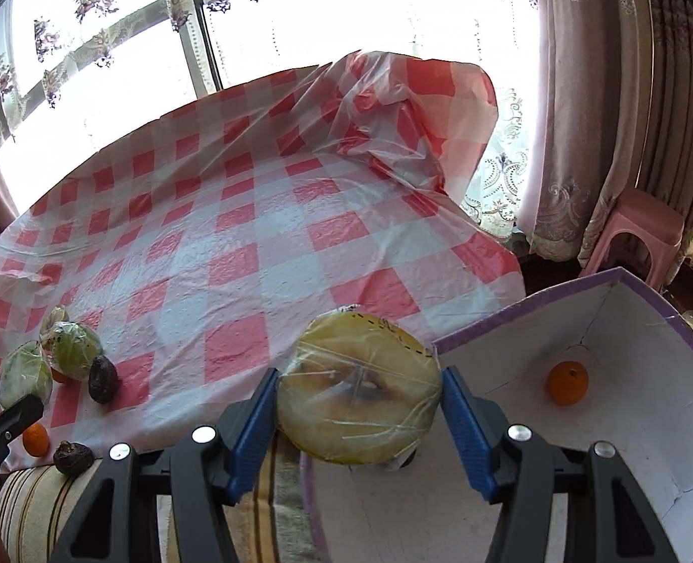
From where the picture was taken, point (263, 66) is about 0.590 m away.
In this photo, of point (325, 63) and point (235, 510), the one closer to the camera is point (235, 510).
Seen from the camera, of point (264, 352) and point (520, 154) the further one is point (520, 154).
